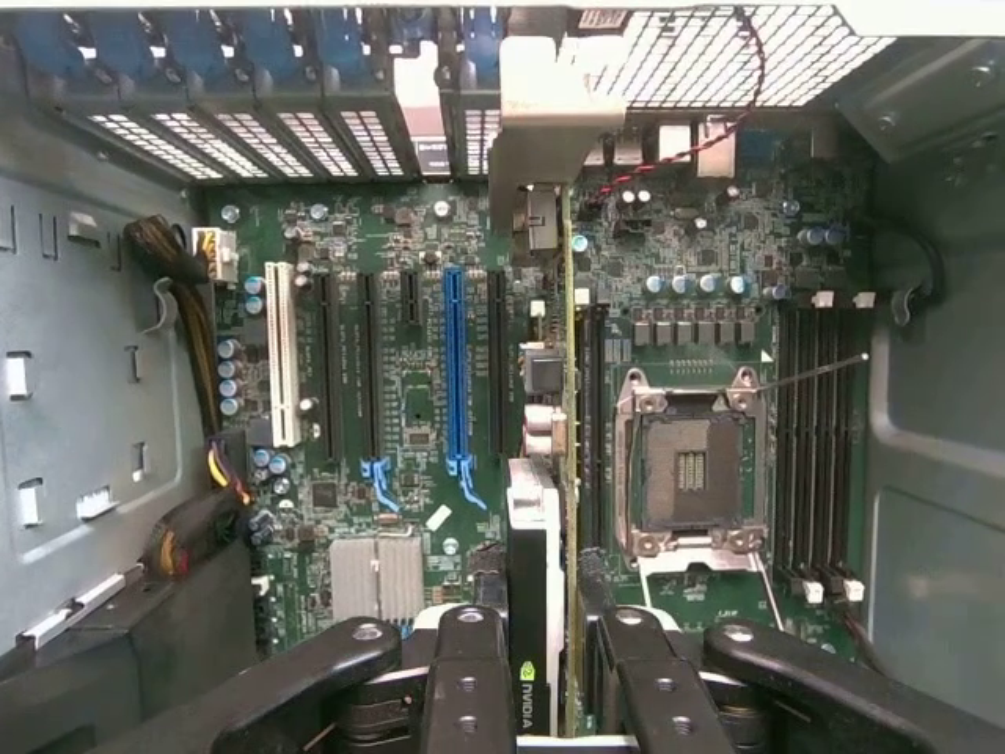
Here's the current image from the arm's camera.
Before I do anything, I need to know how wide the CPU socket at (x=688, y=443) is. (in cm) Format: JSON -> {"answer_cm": 7.5}
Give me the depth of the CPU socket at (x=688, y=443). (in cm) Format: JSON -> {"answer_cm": 30.7}
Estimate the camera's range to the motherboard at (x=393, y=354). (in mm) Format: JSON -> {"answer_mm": 301}
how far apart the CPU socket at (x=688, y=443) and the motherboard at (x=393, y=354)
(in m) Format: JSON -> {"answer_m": 0.152}
